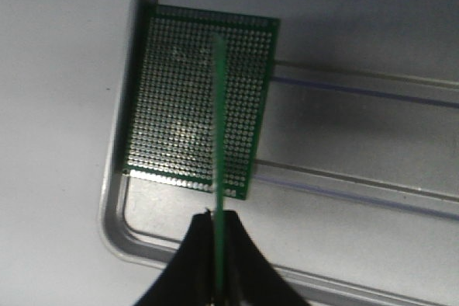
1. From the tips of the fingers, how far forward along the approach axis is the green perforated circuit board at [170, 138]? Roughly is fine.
7 centimeters
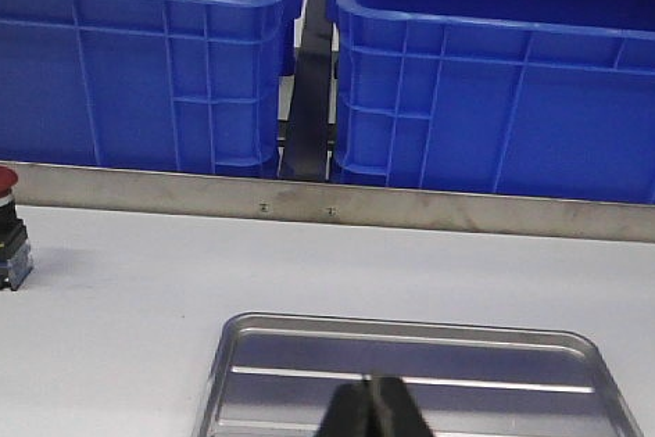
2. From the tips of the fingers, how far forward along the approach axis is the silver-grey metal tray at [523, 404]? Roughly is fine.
24 centimeters
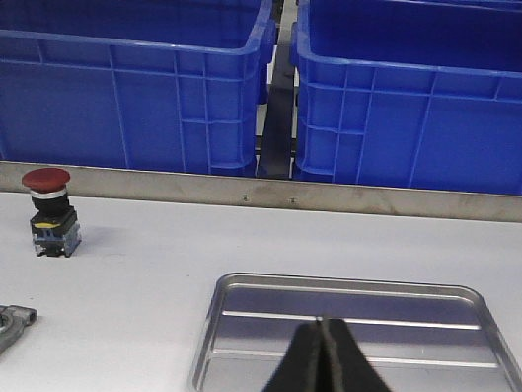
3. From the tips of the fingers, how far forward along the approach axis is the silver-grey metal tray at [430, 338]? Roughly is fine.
24 centimeters
